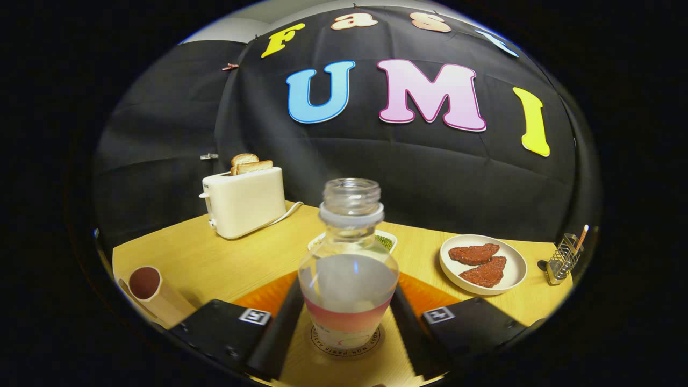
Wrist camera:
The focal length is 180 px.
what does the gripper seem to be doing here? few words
gripping a clear bottle
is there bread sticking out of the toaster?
Yes, bread is sticking out of the top of the toaster.
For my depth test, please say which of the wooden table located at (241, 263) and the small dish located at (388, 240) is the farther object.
That would be the small dish.
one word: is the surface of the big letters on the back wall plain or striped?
plain
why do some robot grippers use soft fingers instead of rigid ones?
Soft fingers bend to fit an object's shape, so they can hold delicate or odd-shaped items without damaging them.
